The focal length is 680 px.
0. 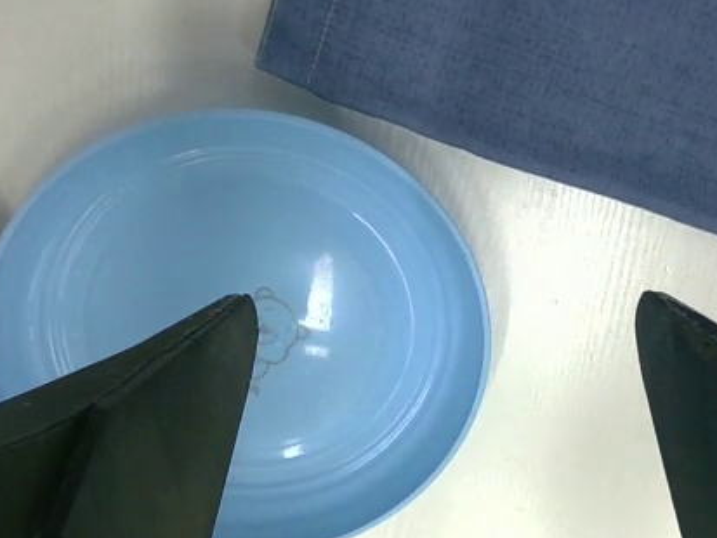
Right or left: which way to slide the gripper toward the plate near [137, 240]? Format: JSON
{"answer": "left"}
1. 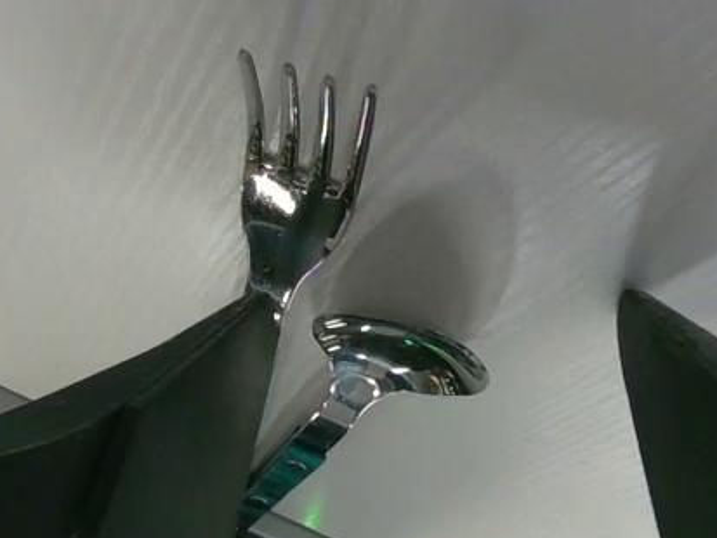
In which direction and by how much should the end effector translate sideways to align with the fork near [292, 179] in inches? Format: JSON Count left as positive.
{"left_in": 1.2}
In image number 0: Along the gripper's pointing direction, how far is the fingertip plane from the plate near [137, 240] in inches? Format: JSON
{"answer_in": 3.5}
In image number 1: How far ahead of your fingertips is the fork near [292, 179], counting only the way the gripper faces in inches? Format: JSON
{"answer_in": 0.6}
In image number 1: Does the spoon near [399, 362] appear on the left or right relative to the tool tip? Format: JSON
{"answer": "left"}
